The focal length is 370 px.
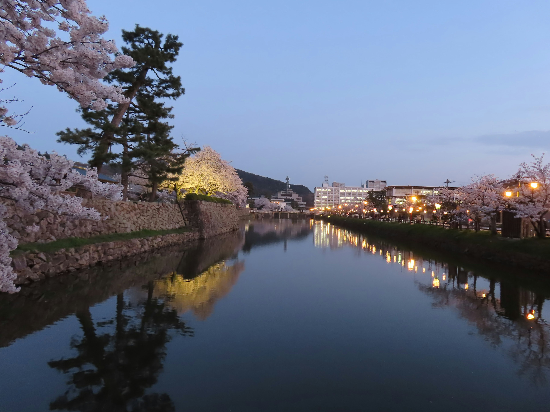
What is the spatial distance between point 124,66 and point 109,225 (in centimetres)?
1164

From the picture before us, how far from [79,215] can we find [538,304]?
426 inches

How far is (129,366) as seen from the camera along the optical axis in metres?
5.21

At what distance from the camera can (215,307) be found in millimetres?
8547

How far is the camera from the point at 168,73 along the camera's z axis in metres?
18.2

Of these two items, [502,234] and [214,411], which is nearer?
[214,411]

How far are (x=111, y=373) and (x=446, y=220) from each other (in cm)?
3430

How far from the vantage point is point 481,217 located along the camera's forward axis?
2148 cm

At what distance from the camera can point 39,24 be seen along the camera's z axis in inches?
161

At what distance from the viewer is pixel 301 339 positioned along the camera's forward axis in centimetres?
670

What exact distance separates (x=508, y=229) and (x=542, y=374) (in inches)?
615

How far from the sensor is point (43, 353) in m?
5.56

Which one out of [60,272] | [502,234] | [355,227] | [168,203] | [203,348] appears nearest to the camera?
[203,348]

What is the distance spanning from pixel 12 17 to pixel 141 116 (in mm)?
14561

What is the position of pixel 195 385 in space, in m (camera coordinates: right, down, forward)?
(-1.02, 2.29, 4.75)

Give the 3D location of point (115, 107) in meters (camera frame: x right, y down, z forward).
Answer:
(-6.92, -4.28, 16.23)

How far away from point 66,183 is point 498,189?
22.1 meters

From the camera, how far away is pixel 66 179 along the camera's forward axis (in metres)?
4.39

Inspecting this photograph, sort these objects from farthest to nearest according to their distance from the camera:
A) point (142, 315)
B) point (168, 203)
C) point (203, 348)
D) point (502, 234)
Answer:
point (168, 203)
point (502, 234)
point (142, 315)
point (203, 348)

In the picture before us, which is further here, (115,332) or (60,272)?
(60,272)

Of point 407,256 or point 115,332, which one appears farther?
point 407,256

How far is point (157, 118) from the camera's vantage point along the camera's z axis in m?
18.0

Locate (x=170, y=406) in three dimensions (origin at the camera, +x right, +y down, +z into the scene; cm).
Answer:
(-119, 228, 425)
